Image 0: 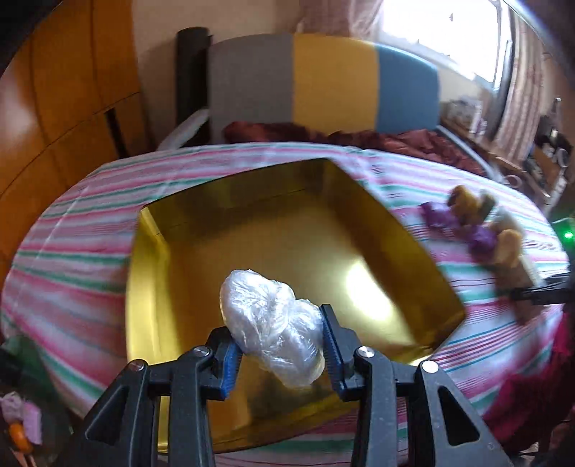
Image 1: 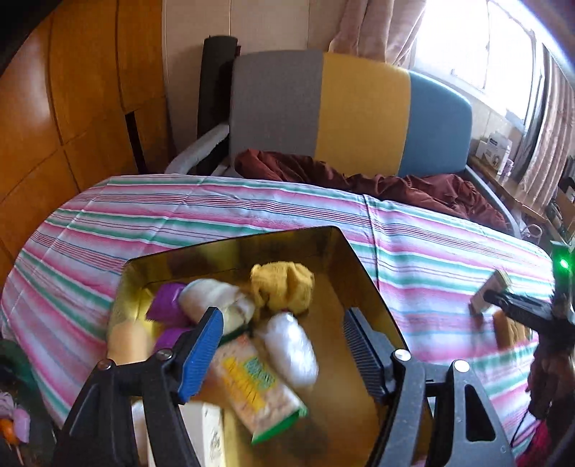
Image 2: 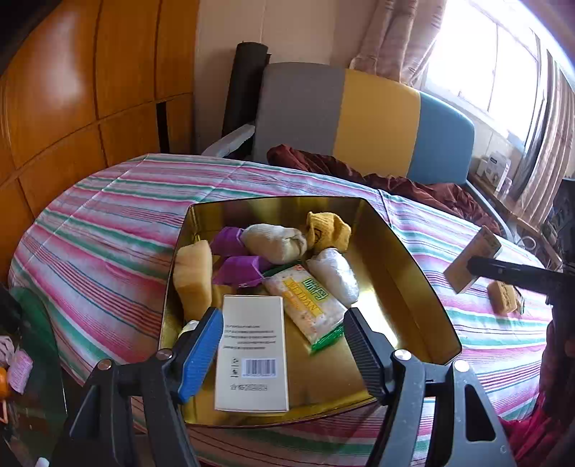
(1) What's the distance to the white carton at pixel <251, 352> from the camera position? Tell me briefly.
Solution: Maybe 146 mm.
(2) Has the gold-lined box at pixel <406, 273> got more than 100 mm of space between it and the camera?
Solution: yes
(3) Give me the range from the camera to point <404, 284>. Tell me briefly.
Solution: About 254 mm from the camera.
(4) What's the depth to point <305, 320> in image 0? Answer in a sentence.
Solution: That's 106 mm.
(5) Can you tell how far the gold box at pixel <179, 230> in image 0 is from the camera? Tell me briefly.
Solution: Roughly 283 mm.
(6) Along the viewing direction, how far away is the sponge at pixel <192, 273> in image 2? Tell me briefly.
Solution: Around 196 mm.
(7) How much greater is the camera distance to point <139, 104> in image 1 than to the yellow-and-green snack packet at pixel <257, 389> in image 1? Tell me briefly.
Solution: Looks like 576 mm.
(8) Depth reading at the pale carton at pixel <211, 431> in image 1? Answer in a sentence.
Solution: The pale carton at pixel <211, 431> in image 1 sits about 115 mm away.
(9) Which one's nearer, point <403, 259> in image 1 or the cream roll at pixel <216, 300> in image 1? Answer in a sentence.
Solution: Pretty sure it's the cream roll at pixel <216, 300> in image 1.
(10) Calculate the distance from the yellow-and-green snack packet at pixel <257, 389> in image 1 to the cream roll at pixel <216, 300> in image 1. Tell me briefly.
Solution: Somewhere around 91 mm.
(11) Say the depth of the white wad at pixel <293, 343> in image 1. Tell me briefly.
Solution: Close to 183 mm.
